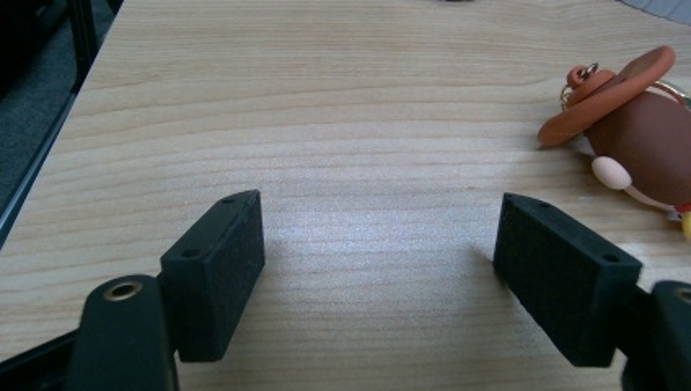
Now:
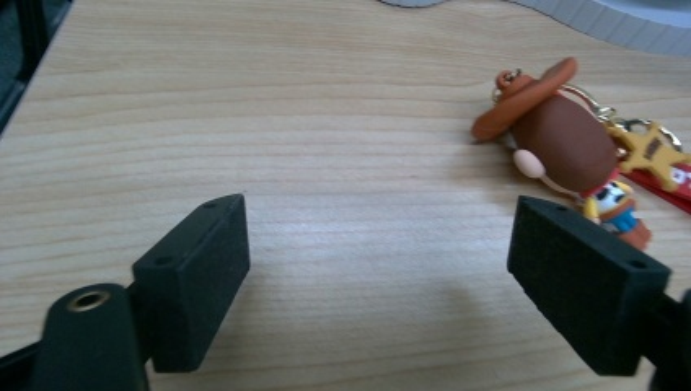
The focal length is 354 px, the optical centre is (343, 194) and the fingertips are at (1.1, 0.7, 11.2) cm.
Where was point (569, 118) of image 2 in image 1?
[664, 120]
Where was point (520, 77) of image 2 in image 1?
[597, 73]
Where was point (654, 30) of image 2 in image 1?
out of view
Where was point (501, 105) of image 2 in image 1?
[576, 106]
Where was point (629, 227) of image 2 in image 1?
out of view
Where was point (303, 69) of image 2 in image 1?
[346, 72]
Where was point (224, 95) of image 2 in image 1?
[264, 103]
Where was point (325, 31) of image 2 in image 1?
[367, 31]
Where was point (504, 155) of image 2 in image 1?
[576, 162]
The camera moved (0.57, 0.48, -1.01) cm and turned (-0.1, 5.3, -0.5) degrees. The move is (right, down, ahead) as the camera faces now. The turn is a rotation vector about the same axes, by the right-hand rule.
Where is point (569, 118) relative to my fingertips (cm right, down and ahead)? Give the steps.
Same point in image 1: (664, 120)
Lens distortion: small
With the camera's turn undone = (664, 120) rotated by (0.1, -5.3, 0.5) degrees = (609, 127)
Parallax in x = 609 − 569 = 40 px
Pixels from centre = 609 − 343 = 266 px
Depth = (focal length × move right − pixels from centre × move ahead) ÷ parallax = (354 × 0.57 − 266 × (-1.01)) ÷ 40 = (201.78 − (-268.66)) ÷ 40 = 470.44 ÷ 40 = 11.8 cm
Right of the camera = (x − centre x) × depth ÷ focal length = (569 − 343) × 11.8 ÷ 354 = 7.5 cm
Down from the camera = (y − centre y) × depth ÷ focal length = (118 − 194) × 11.8 ÷ 354 = -2.5 cm
From the fingertips = (right, down, depth) − fingertips = (7.5, -2.5, 11.8) − (1.1, 0.7, 11.2) = (6.4, -3.2, 0.6) cm
Between the fingers? no
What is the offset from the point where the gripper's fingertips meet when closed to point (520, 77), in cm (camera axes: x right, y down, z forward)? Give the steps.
Same point in image 1: (597, 73)
Lens distortion: small
With the camera's turn undone = (597, 73) rotated by (0.1, -5.3, 0.5) degrees = (551, 81)
Parallax in x = 551 − 520 = 31 px
Pixels from centre = 551 − 343 = 208 px
Depth = (focal length × move right − pixels from centre × move ahead) ÷ parallax = (354 × 0.57 − 208 × (-1.01)) ÷ 31 = (201.78 − (-210.08)) ÷ 31 = 411.86 ÷ 31 = 13.3 cm
Right of the camera = (x − centre x) × depth ÷ focal length = (520 − 343) × 13.3 ÷ 354 = 6.6 cm
Down from the camera = (y − centre y) × depth ÷ focal length = (77 − 194) × 13.3 ÷ 354 = -4.4 cm
From the fingertips = (right, down, depth) − fingertips = (6.6, -4.4, 13.3) − (1.1, 0.7, 11.2) = (5.5, -5.1, 2.1) cm
Between the fingers? no
